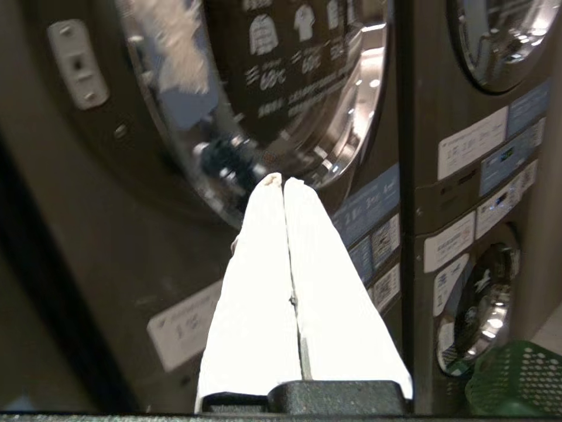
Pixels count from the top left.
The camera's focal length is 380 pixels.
Q1. Estimate depth: the point at x=503, y=211. Round it. Reply in plain English.
A1. I'd estimate 118 cm.

Q2. Check whether the point at x=225, y=101 lies at a greater depth than the point at x=276, y=142.
A2. No

Q3. How far is the point at x=21, y=122 from me, looking through this camera? Round it. Reply in plain English.
A3. Its depth is about 35 cm.

Q4. If you stretched a string from the point at x=225, y=101 straight to the point at x=82, y=389, how long would it be? Round it. Reply in plain English.
A4. I get 42 cm.

Q5. Estimate the real-world distance between the point at x=16, y=93 and the point at x=276, y=142. Round it. Reply in plain English.
A5. It's about 27 cm.

Q6. Which is further off, the point at x=16, y=93 or the point at x=82, y=389? Reply in plain English.
A6. My answer is the point at x=82, y=389.

